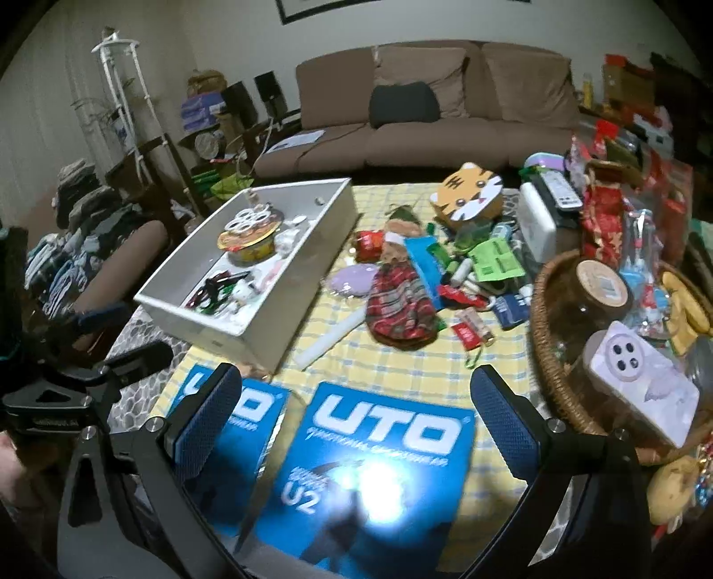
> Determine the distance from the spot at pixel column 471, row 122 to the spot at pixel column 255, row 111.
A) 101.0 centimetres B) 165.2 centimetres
B)
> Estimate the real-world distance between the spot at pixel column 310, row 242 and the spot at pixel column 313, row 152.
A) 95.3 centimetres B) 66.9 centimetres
A)
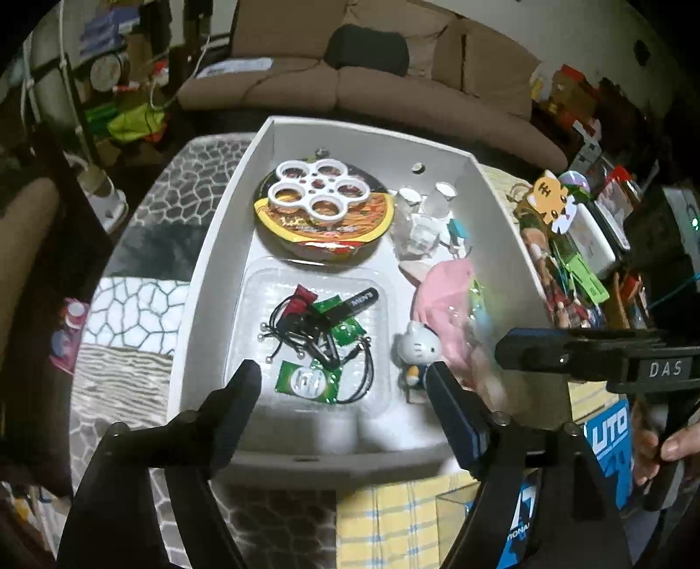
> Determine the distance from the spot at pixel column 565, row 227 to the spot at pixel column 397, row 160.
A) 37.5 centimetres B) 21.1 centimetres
A)
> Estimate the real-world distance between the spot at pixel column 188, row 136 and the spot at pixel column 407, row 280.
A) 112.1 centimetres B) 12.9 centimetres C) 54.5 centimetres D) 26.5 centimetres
A)
